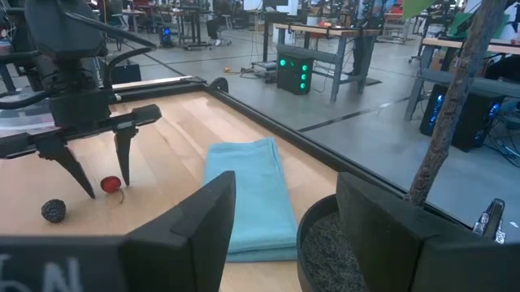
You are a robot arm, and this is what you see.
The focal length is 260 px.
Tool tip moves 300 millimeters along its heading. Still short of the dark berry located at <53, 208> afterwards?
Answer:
no
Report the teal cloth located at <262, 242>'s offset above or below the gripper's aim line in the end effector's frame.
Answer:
down by 135 millimeters
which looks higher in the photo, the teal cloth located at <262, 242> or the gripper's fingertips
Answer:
the gripper's fingertips
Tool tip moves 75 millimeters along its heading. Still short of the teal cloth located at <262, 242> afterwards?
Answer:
yes
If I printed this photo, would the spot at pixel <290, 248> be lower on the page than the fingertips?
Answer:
yes
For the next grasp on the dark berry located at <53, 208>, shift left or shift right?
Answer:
left
